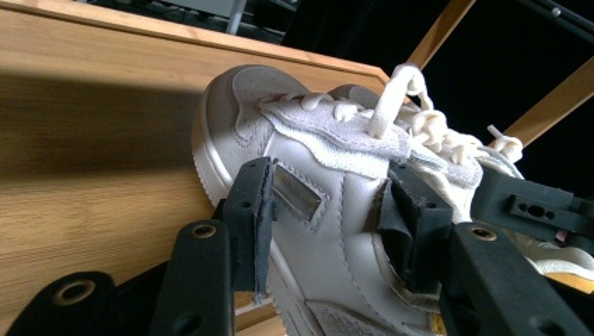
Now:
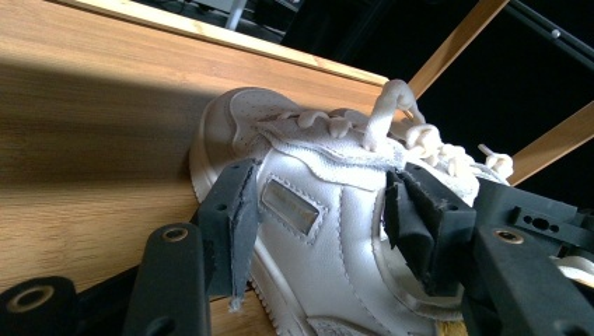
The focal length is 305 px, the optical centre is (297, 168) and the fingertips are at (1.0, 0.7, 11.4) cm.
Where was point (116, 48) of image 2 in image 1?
[120, 56]
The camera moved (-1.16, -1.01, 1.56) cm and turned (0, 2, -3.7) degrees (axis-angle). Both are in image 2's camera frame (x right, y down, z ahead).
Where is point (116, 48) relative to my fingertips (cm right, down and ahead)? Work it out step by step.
In image 1: (120, 56)
Lens distortion: small
With the camera's turn undone = (120, 56) rotated by (0, -2, 3.7) degrees = (113, 42)
Parallax in y = 42 − 48 = -6 px, too small to triangulate
Estimated depth ≈ 17.7 cm
Right of the camera = (x − centre x) × depth / focal length = (116 − 297) × 17.7 / 305 = -10.5 cm
Down from the camera = (y − centre y) × depth / focal length = (48 − 168) × 17.7 / 305 = -7.0 cm
From the fingertips = (right, down, depth) − fingertips = (-10.5, -7.0, 17.7) − (1.0, 0.7, 11.4) = (-11.5, -7.7, 6.3) cm
Between the fingers? no
